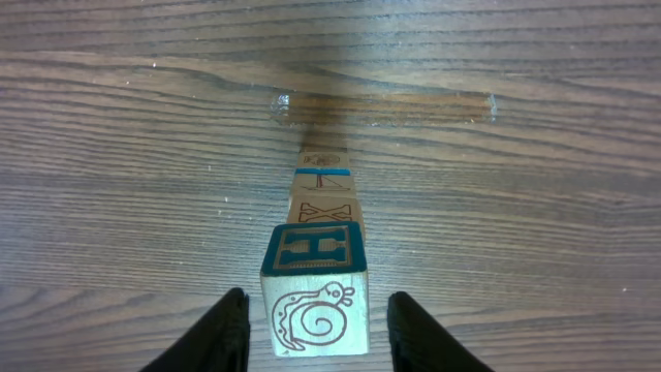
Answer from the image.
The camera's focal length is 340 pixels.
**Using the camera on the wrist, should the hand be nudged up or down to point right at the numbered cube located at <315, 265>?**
up

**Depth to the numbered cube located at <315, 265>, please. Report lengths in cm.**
9

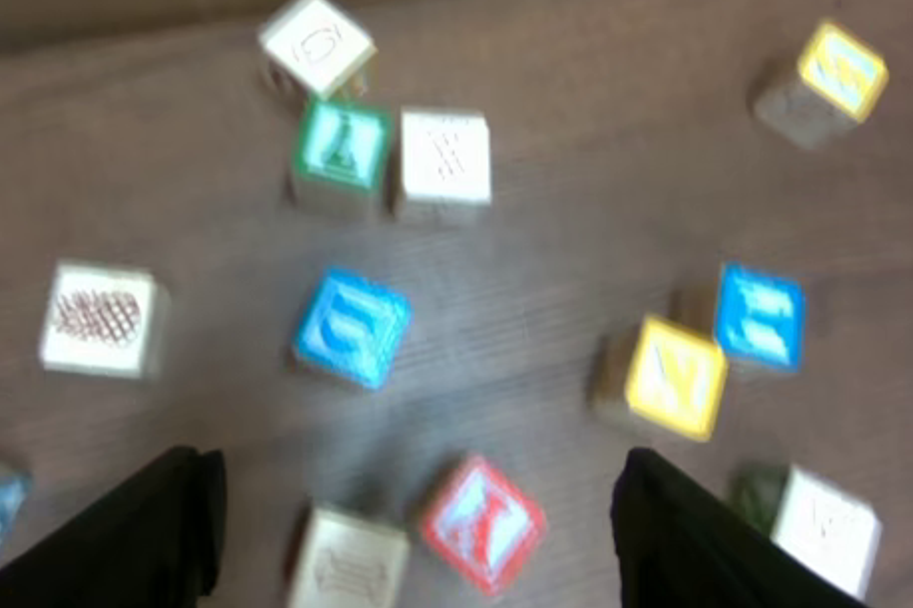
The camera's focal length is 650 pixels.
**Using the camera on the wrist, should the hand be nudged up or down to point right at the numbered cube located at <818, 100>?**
up

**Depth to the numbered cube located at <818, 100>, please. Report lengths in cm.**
25

